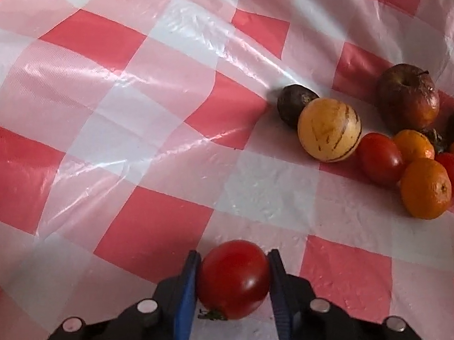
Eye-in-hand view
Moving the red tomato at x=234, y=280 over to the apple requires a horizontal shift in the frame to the right.
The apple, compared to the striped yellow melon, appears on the right side in the image.
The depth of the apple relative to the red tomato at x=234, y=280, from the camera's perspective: farther.
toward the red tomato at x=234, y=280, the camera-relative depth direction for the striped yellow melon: closer
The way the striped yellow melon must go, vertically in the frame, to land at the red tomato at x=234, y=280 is down.
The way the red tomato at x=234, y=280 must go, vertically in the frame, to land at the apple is up.
